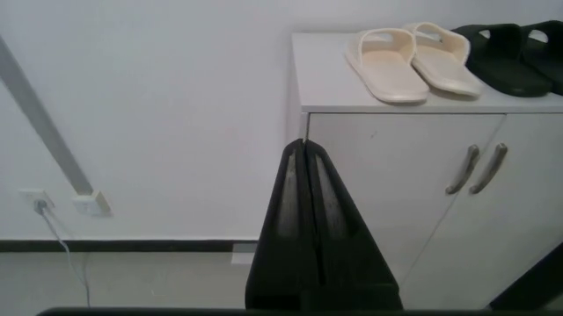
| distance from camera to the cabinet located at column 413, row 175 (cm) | 45.7 |
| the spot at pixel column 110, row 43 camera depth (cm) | 60.5 |
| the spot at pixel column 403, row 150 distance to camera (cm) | 42.1 |
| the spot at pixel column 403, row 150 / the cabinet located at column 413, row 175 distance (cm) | 6.3 |
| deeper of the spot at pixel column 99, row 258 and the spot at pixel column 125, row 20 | spot at pixel column 99, row 258 |
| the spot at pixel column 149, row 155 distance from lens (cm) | 79.3 |
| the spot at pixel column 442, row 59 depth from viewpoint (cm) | 44.3 |
